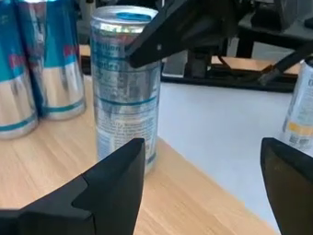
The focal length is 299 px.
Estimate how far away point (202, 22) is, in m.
0.20
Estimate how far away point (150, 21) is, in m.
0.19
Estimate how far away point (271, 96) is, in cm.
67.7
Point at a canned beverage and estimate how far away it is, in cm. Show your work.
Position in the image: (123, 87)
Edges: (93, 89), (159, 89)
Size in the image = 159 − 93 = 66 px
Physical size ≈ 4.8 cm
Depth = focal length × physical size ÷ size in the image = 299 × 4.8 ÷ 66 = 21.7 cm
